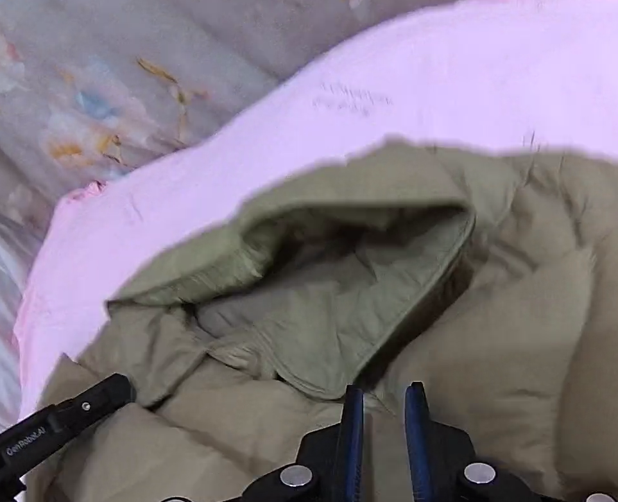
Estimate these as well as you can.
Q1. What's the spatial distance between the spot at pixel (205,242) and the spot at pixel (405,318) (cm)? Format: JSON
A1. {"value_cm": 13.6}

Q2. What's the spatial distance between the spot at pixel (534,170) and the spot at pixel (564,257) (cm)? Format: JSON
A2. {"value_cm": 6.0}

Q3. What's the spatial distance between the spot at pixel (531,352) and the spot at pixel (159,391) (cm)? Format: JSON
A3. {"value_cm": 19.4}

